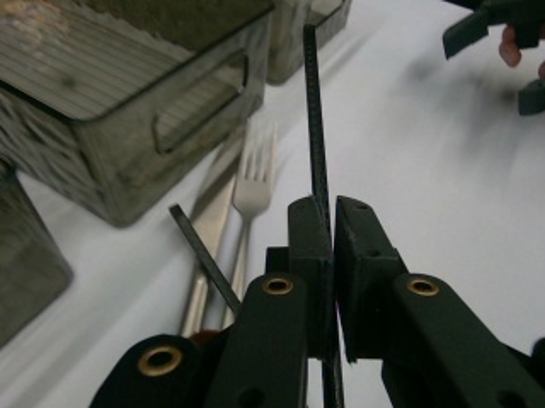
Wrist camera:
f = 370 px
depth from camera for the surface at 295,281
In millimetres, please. Approx. 71 mm.
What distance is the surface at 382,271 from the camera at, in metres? Approx. 0.075 m.
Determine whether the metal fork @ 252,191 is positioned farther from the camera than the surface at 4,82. Yes.
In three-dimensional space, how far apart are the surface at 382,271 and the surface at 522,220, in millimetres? Approx. 229 mm.
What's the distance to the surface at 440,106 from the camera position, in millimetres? Approx. 317 mm.
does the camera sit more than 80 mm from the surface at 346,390 Yes.
